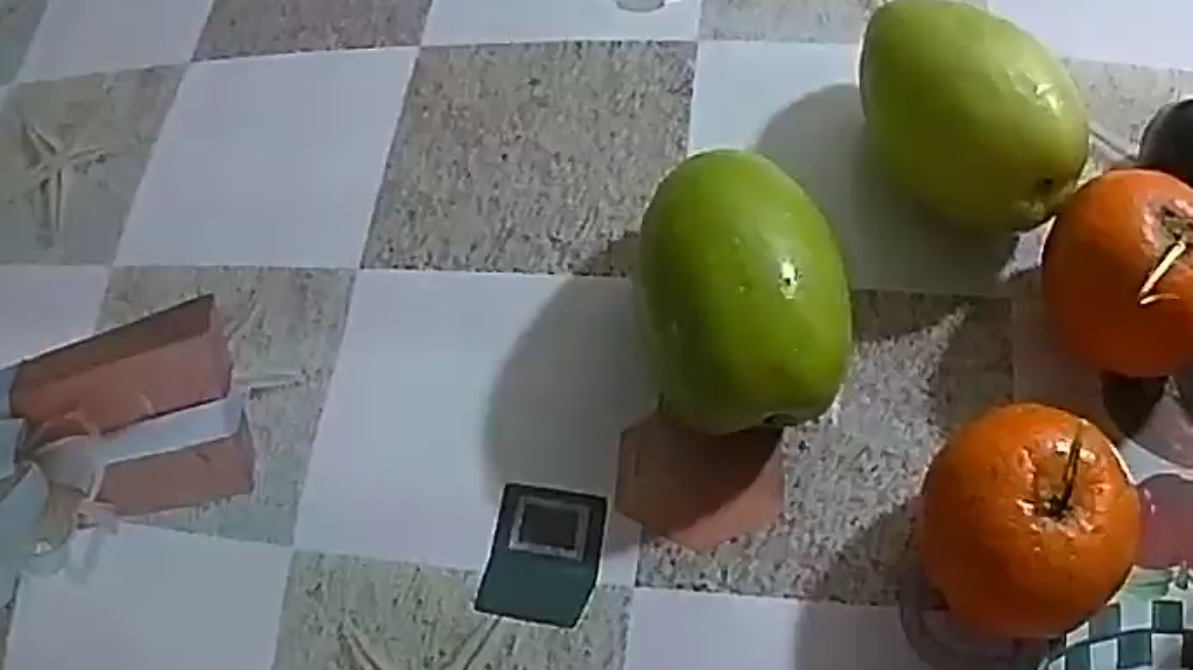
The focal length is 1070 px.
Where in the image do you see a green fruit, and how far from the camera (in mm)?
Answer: 744,292, 169 mm
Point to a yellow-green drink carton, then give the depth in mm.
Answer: I can't spot any yellow-green drink carton.
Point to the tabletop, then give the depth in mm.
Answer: 396,240, 227 mm
